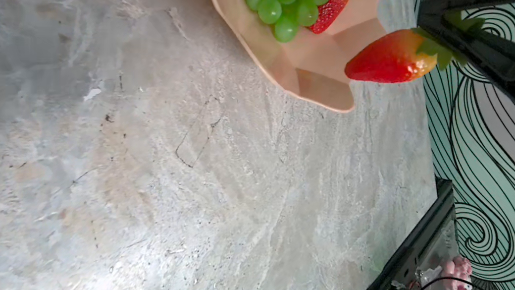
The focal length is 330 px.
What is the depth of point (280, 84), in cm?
23.5
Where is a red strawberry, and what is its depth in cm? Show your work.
Position in the image: (389, 60)
Edges: (377, 39), (400, 82)
Size in the image = √((400 - 377)² + (82 - 39)²) = 49 px
Physical size ≈ 3.1 cm
Distance from the camera = focal length · physical size / size in the image = 330 · 3.1 / 49 = 20.9 cm
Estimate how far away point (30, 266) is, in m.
0.18
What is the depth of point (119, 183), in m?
0.21
